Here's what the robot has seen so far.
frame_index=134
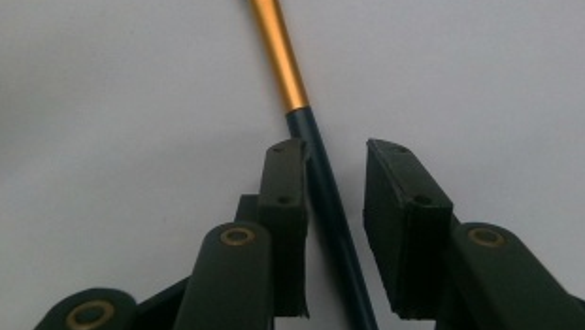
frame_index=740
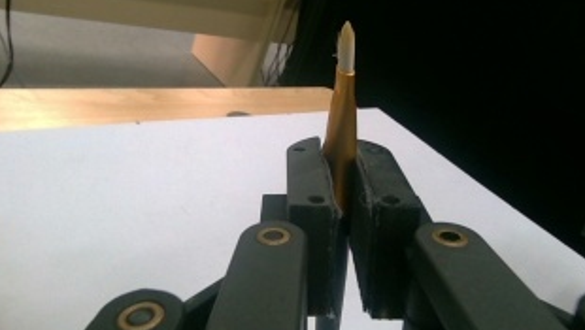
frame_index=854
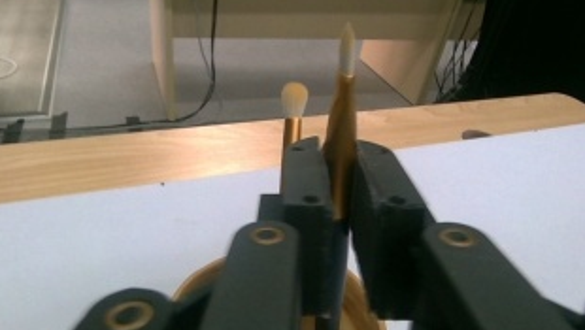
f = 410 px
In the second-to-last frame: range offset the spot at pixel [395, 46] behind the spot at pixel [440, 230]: 49.4 inches
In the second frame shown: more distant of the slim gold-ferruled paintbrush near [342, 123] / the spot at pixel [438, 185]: the spot at pixel [438, 185]
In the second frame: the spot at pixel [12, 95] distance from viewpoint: 15.3 inches
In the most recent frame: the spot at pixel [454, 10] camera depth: 67.5 inches
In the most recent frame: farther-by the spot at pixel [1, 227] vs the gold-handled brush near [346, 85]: 5.8 inches
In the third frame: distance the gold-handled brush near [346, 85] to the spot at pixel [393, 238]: 1.6 inches
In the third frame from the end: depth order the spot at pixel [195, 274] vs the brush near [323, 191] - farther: the brush near [323, 191]
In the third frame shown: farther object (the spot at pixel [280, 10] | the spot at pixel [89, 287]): the spot at pixel [280, 10]
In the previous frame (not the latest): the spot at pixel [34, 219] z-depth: 10.3 inches
